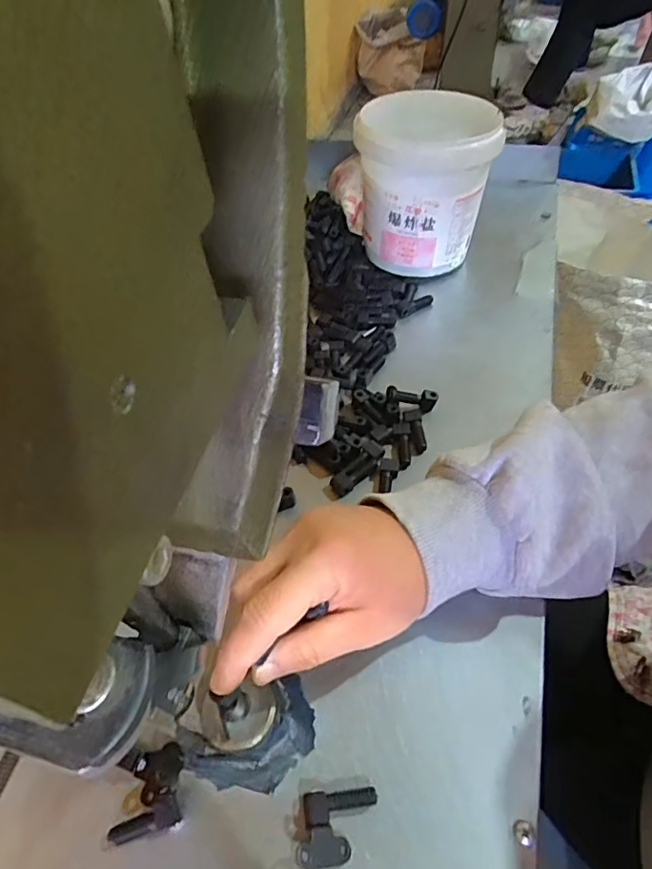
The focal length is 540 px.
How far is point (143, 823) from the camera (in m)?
0.260
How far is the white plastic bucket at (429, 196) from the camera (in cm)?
50.0
